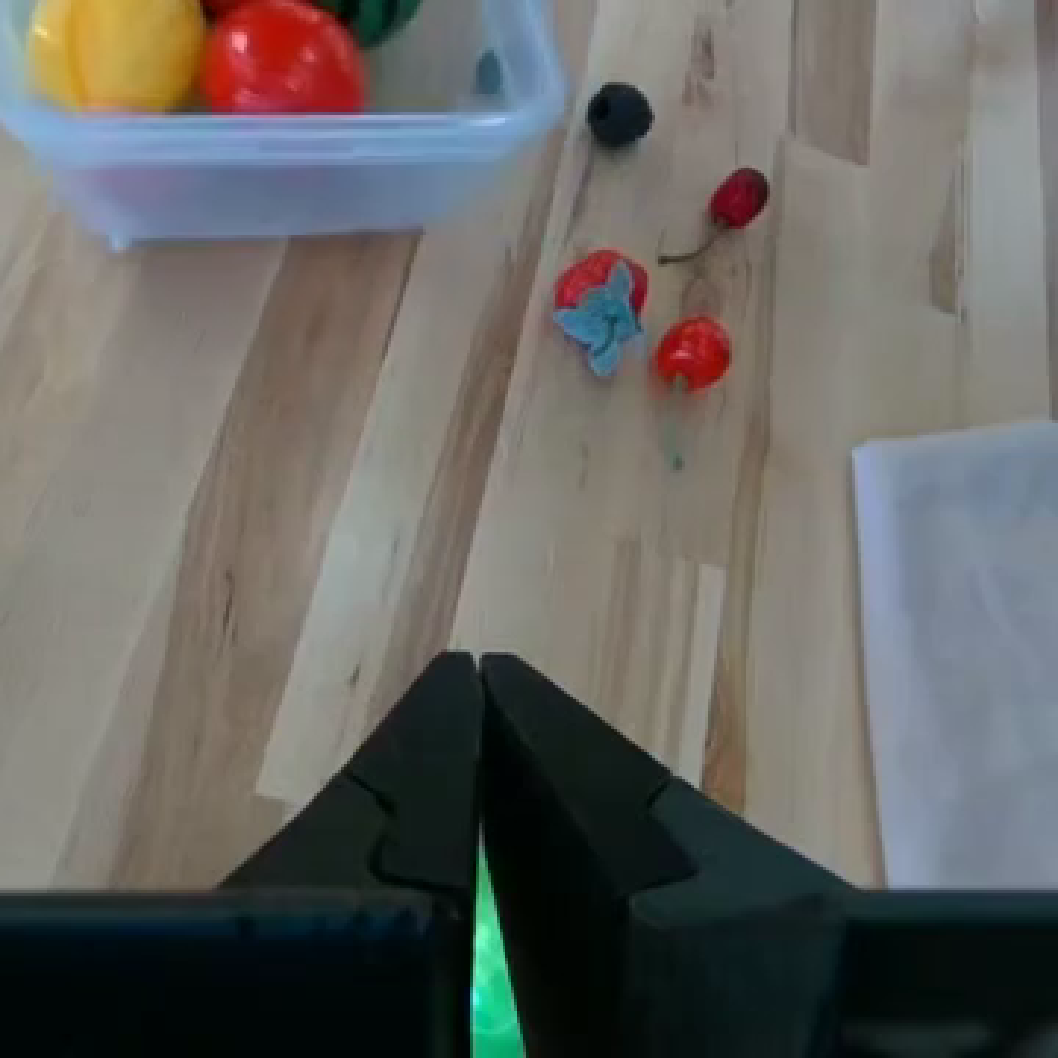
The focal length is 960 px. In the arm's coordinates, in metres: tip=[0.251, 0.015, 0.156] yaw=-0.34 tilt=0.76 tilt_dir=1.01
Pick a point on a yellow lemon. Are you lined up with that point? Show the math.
Yellow lemon: pixel (116, 48)
Where the gripper would land, going straight down: (320, 835)
Gap right in the image ~ -0.079 m
Gap up in the image ~ 0.235 m
Image right, in the arm's axes = (cos(yaw), sin(yaw)) = (cos(-0.34), sin(-0.34)) = (0.943, -0.333)
Image up, in the arm's axes = (-sin(yaw), cos(yaw)) = (0.333, 0.943)
Move = gap right * image right + gap up * image up = -0.079 * (0.943, -0.333) + 0.235 * (0.333, 0.943) = (0.004, 0.248) m
New position = tip + move = (0.251, 0.015) + (0.004, 0.248) = (0.255, 0.263) m
Length of the move = sqrt(0.004**2 + 0.248**2) = 0.248 m
Lined up (within 0.02 m)? 0.248 >= 0.02, so no
